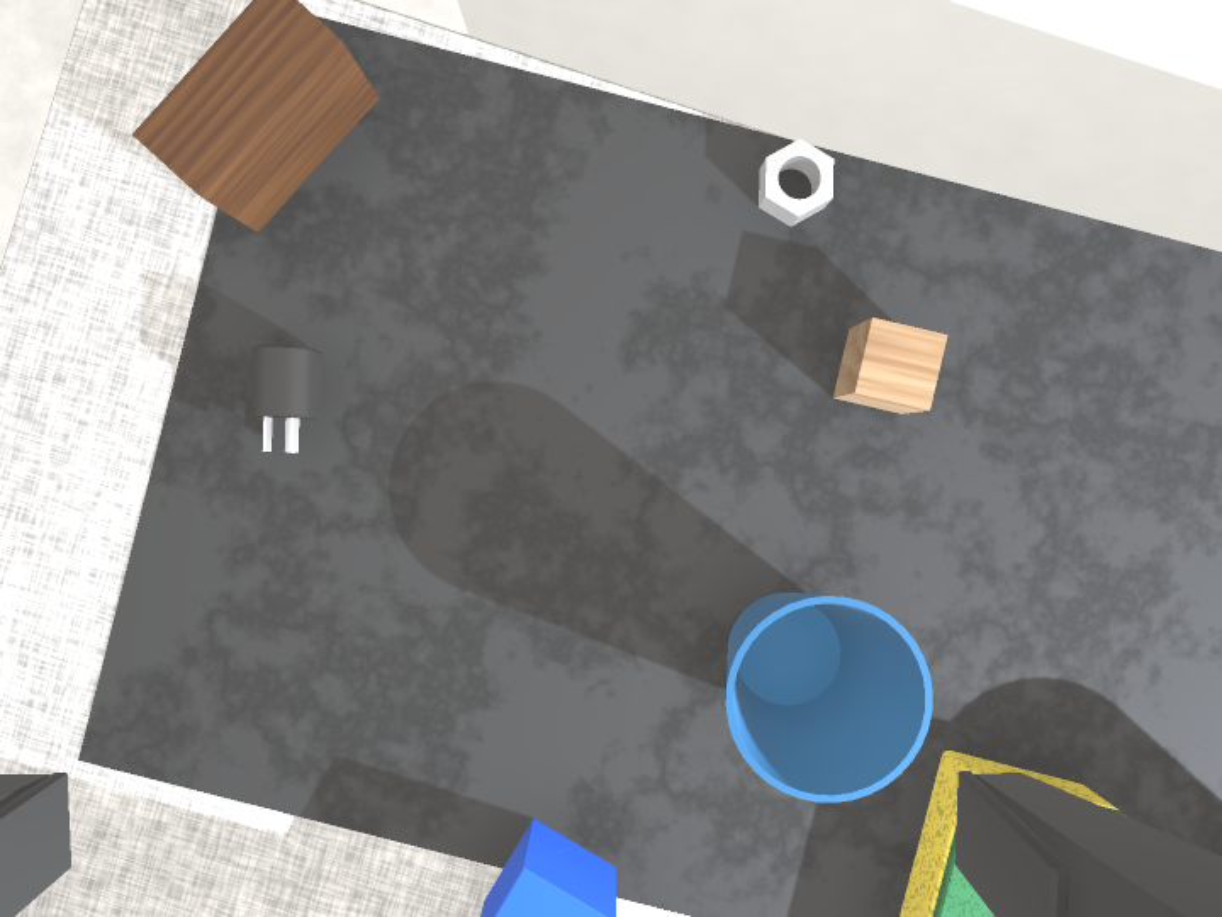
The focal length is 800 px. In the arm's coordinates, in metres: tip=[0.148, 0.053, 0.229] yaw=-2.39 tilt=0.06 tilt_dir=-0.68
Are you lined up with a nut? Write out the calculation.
Nut: pixel (805, 163)
Spot straight below the gripper: (586, 537)
Gap right in the image ≈ 0.106 m
Gap up in the image ≈ 0.182 m
Image right, in the arm's axes = (cos(yaw), sin(yaw)) = (cos(-2.39), sin(-2.39)) = (-0.731, -0.683)
Image up, in the arm's axes = (-sin(yaw), cos(yaw)) = (0.683, -0.731)
Move = gap right * image right + gap up * image up = 0.106 * (-0.731, -0.683) + 0.182 * (0.683, -0.731) = (0.047, -0.205) m
New position = tip + move = (0.148, 0.053) + (0.047, -0.205) = (0.195, -0.152) m
Length of the move = sqrt(0.047^2 + (-0.205)^2) = 0.210 m
Lined up (within 0.02 m)? 0.210 >= 0.02, so no
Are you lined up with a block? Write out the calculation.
Block: pixel (890, 365)
Spot straight below the gripper: (586, 537)
Gap right in the image ≈ 0.138 m
Gap up in the image ≈ 0.082 m
Image right, in the arm's axes = (cos(yaw), sin(yaw)) = (cos(-2.39), sin(-2.39)) = (-0.731, -0.683)
Image up, in the arm's axes = (-sin(yaw), cos(yaw)) = (0.683, -0.731)
Move = gap right * image right + gap up * image up = 0.138 * (-0.731, -0.683) + 0.082 * (0.683, -0.731) = (-0.045, -0.154) m
New position = tip + move = (0.148, 0.053) + (-0.045, -0.154) = (0.103, -0.101) m
Length of the move = sqrt((-0.045)^2 + (-0.154)^2) = 0.160 m
Lined up (within 0.02 m)? 0.160 >= 0.02, so no
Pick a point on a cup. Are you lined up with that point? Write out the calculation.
Cup: pixel (825, 695)
Spot straight below the gripper: (586, 537)
Gap right in the image ≈ 0.116 m
Gap up in the image ≈ -0.076 m
Image right, in the arm's axes = (cos(yaw), sin(yaw)) = (cos(-2.39), sin(-2.39)) = (-0.731, -0.683)
Image up, in the arm's axes = (-sin(yaw), cos(yaw)) = (0.683, -0.731)
Move = gap right * image right + gap up * image up = 0.116 * (-0.731, -0.683) + (-0.076) * (0.683, -0.731) = (-0.137, -0.024) m
New position = tip + move = (0.148, 0.053) + (-0.137, -0.024) = (0.011, 0.029) m
Length of the move = sqrt((-0.137)^2 + (-0.024)^2) = 0.139 m
Lined up (within 0.02 m)? 0.139 >= 0.02, so no
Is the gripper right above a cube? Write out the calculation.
Cube: pixel (552, 880)
Spot straight below the gripper: (586, 537)
Gap right in the image ≈ -0.014 m
Gap up in the image ≈ -0.147 m
Image right, in the arm's axes = (cos(yaw), sin(yaw)) = (cos(-2.39), sin(-2.39)) = (-0.731, -0.683)
Image up, in the arm's axes = (-sin(yaw), cos(yaw)) = (0.683, -0.731)
Move = gap right * image right + gap up * image up = -0.014 * (-0.731, -0.683) + (-0.147) * (0.683, -0.731) = (-0.090, 0.117) m
New position = tip + move = (0.148, 0.053) + (-0.090, 0.117) = (0.058, 0.170) m
Length of the move = sqrt((-0.090)^2 + 0.117^2) = 0.148 m
Lined up (within 0.02 m)? 0.148 >= 0.02, so no
